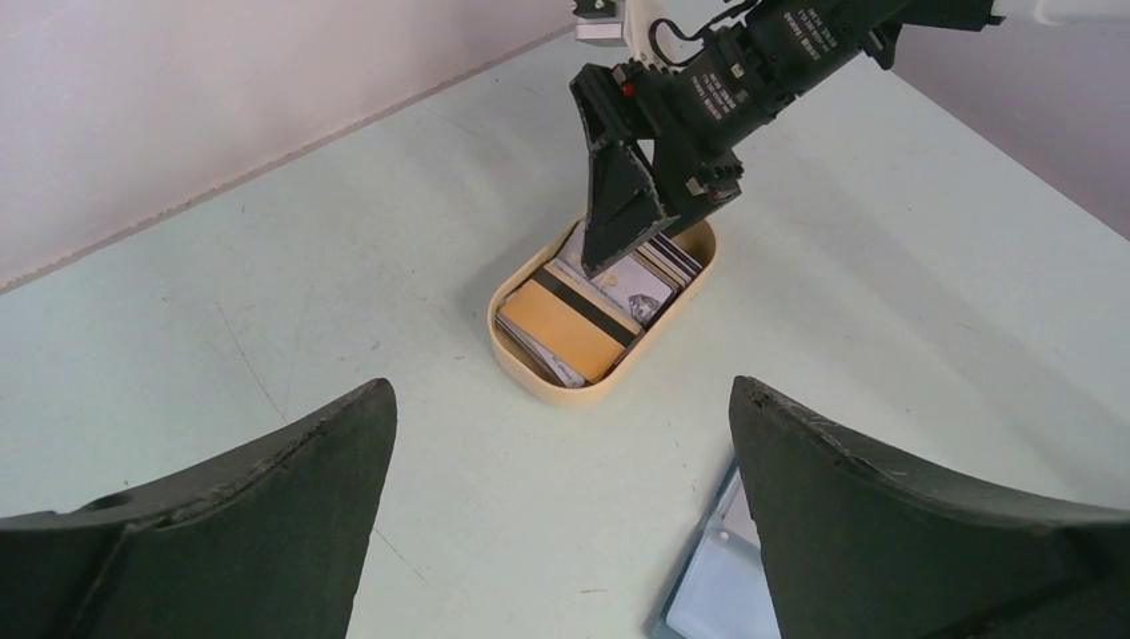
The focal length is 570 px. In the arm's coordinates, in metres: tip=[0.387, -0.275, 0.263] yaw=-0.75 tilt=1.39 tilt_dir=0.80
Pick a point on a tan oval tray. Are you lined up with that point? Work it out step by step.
Tan oval tray: pixel (543, 385)
Spot straight below the gripper: (540, 538)
Error right in the picture ≈ 0.000 m
Error up in the picture ≈ 0.090 m
Picture right, in the arm's axes = (cos(yaw), sin(yaw)) = (cos(-0.75), sin(-0.75)) = (0.732, -0.682)
Picture up, in the arm's axes = (-sin(yaw), cos(yaw)) = (0.682, 0.732)
Move = error right × picture right + error up × picture up = 0.000 × (0.732, -0.682) + 0.090 × (0.682, 0.732) = (0.061, 0.066) m
Goal = tip + move = (0.387, -0.275) + (0.061, 0.066) = (0.448, -0.209) m
Length of the move = √(0.061² + 0.066²) = 0.090 m
Lined up (within 0.02 m)? 0.090 ≥ 0.02, so no
